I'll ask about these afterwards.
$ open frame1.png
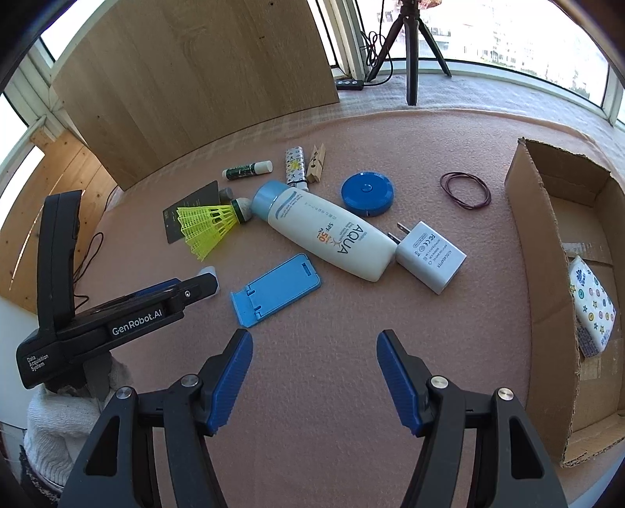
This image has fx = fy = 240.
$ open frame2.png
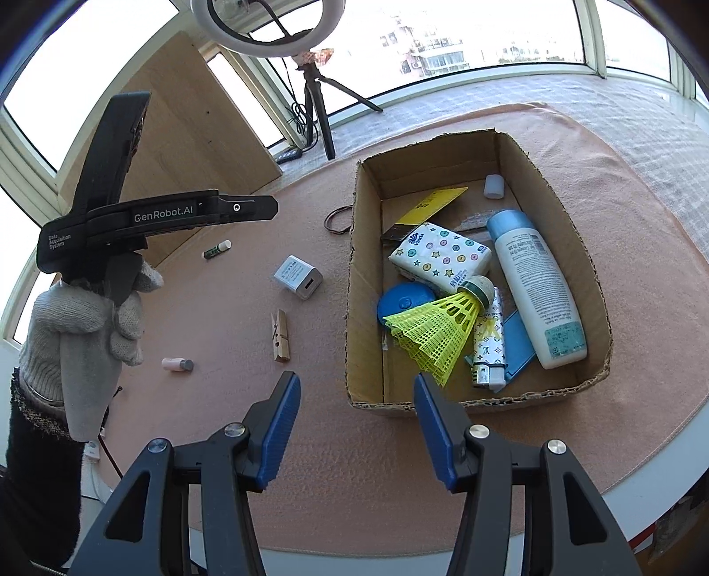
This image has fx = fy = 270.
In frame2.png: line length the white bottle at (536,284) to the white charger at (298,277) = 23 centimetres
